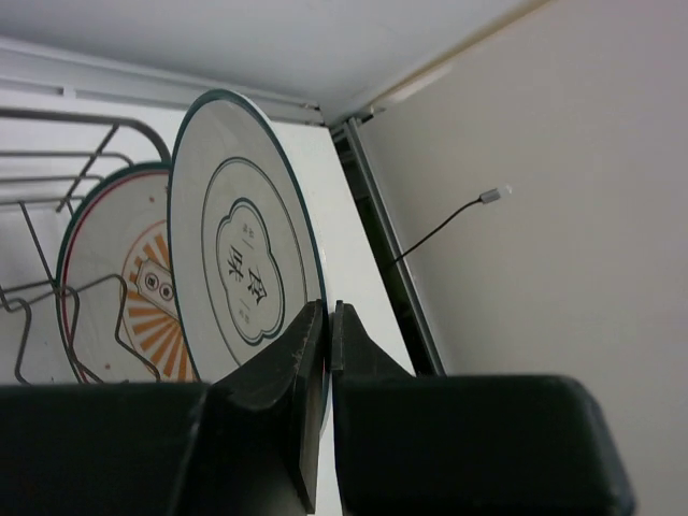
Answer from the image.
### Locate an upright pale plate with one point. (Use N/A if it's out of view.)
(242,269)

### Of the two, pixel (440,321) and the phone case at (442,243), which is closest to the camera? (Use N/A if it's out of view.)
N/A

